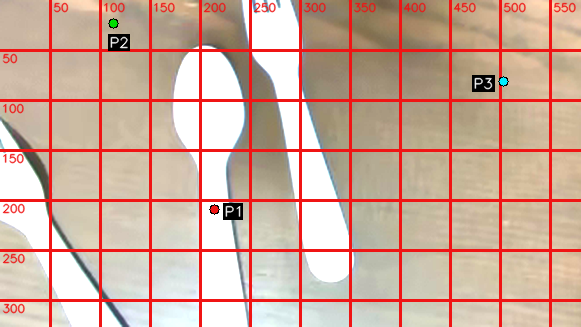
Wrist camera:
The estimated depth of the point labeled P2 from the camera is 295 mm.
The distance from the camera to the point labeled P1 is 285 mm.
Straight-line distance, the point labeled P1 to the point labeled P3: 163 mm.
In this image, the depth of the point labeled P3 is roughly 296 mm.
